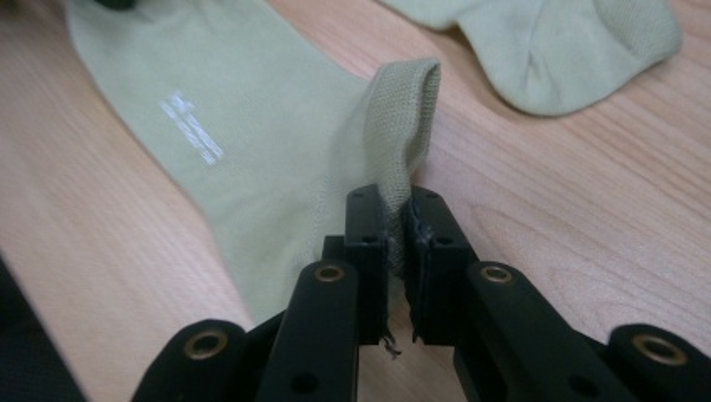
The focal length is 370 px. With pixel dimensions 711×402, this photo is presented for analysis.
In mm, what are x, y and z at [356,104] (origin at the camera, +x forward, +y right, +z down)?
(127, 1, -34)

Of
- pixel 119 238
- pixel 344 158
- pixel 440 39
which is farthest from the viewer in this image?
pixel 440 39

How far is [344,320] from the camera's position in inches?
2.29

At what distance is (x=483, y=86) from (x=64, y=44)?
0.612 ft

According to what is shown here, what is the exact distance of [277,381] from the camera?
48 mm

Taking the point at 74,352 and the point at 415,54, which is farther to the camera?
the point at 415,54

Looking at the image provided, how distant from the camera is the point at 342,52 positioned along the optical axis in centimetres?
15.0

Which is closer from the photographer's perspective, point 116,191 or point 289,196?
point 289,196

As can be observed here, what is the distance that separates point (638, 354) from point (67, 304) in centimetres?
15.3

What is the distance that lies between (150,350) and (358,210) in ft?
0.272

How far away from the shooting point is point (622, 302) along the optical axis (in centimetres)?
10.7

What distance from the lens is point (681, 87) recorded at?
0.132m

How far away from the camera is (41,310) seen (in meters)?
0.120

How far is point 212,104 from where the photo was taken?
14.4 centimetres

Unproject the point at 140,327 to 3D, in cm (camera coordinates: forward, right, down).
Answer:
(11.6, -6.9, 4.1)

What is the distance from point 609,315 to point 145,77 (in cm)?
18.9

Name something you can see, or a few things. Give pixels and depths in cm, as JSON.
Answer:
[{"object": "ribbed cuff", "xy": [403, 118], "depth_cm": 8.8}]

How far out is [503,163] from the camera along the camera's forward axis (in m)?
0.126
